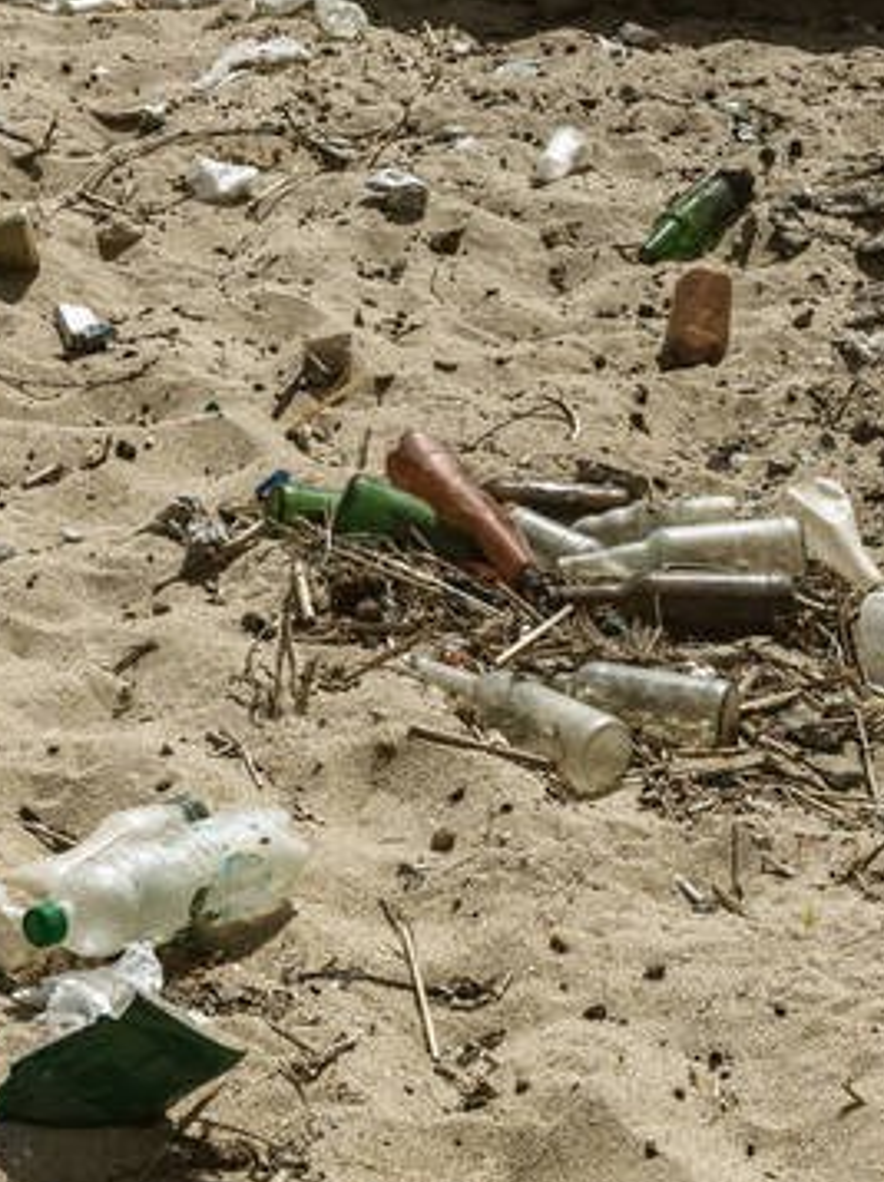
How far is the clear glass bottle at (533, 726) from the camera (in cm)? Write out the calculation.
Opposite edges: (416, 657), (610, 793)
Actual span ≈ 36.7 cm
Span in the image = √((610 − 416)² + (793 − 657)²) = 237 px
Focal length ≈ 2480 px
Distance = focal length × actual span ÷ span in the image = 2480 × 36.7 ÷ 237 = 384.0 cm
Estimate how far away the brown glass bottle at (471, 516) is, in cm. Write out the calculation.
Opposite edges: (394, 441), (538, 569)
Actual span ≈ 34.0 cm
Span in the image = √((538 − 394)² + (569 − 441)²) = 193 px
Distance = focal length × actual span ÷ span in the image = 2480 × 34.0 ÷ 193 = 436.9 cm
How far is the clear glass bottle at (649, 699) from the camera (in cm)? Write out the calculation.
Opposite edges: (563, 687), (737, 716)
Actual span ≈ 28.0 cm
Span in the image = √((737 − 563)² + (716 − 687)²) = 176 px
Distance = focal length × actual span ÷ span in the image = 2480 × 28.0 ÷ 176 = 394.5 cm
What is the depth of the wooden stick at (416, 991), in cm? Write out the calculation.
Opposite edges: (390, 900), (442, 1065)
Actual span ≈ 23.0 cm
Span in the image = √((442 − 390)² + (1065 − 900)²) = 173 px
Distance = focal length × actual span ÷ span in the image = 2480 × 23.0 ÷ 173 = 329.7 cm
